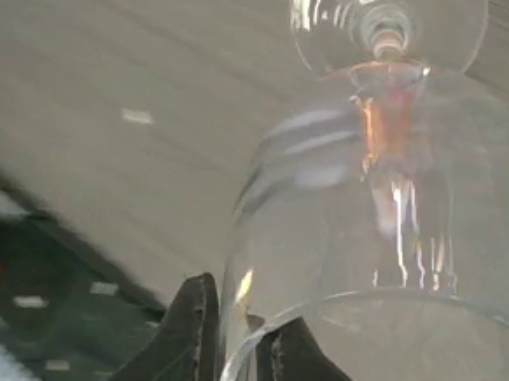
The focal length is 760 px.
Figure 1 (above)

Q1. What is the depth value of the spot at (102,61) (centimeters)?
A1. 57.6 cm

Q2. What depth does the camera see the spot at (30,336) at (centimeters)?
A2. 58.0 cm

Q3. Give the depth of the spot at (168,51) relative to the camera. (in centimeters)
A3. 54.9 cm

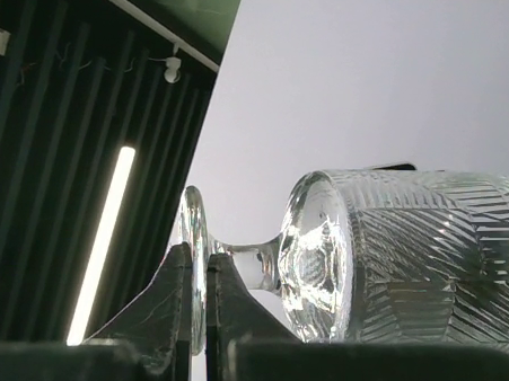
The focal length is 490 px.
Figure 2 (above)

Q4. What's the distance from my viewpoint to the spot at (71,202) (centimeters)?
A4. 215.2 cm

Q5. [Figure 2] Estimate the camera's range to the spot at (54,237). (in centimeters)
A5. 208.9 cm

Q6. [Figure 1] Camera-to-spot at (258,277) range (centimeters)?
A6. 13.0 cm

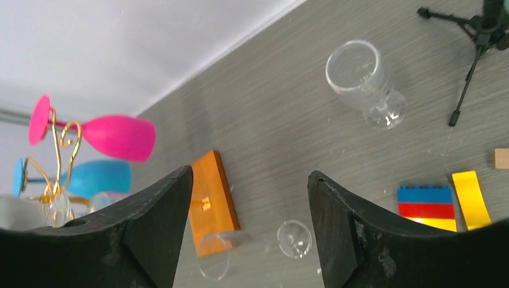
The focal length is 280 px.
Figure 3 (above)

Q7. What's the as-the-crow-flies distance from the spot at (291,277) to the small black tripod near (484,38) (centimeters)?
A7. 44.7 cm

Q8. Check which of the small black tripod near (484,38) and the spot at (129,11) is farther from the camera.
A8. the spot at (129,11)

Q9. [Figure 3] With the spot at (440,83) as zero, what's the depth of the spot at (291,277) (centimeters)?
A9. 8.1 cm

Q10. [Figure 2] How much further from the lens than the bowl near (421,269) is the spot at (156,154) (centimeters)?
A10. 239.1 cm

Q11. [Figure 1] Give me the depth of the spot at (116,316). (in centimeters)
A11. 55.2 cm

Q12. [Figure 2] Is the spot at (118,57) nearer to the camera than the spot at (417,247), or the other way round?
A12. the spot at (417,247)

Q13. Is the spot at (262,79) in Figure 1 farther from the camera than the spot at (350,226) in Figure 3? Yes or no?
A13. yes

